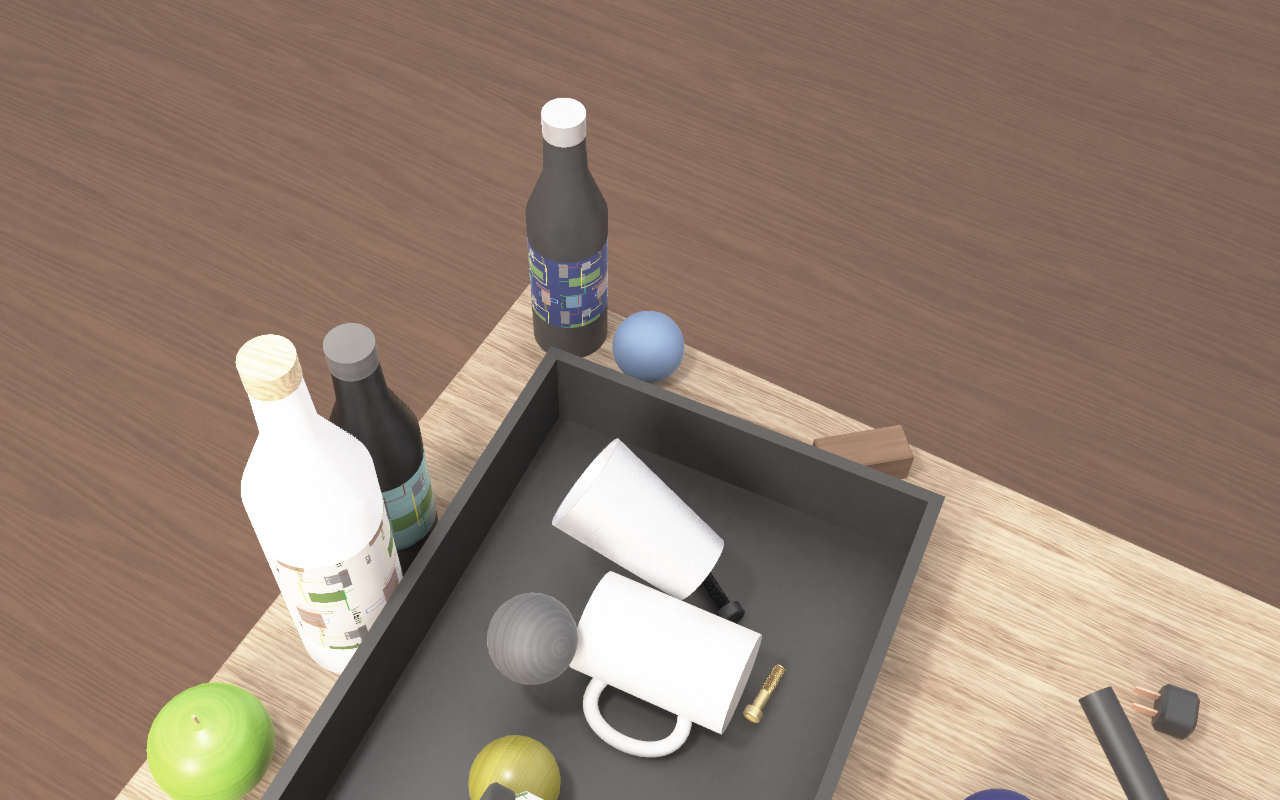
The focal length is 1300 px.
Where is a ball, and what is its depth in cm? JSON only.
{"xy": [532, 638], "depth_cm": 78.4}
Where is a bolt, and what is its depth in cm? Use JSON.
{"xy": [764, 695], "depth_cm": 86.0}
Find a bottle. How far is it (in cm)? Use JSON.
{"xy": [382, 435], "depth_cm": 79.4}
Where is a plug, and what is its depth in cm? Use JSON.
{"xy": [1171, 710], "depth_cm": 84.7}
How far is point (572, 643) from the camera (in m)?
0.799
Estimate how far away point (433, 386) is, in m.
2.175
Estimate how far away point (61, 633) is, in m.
1.898
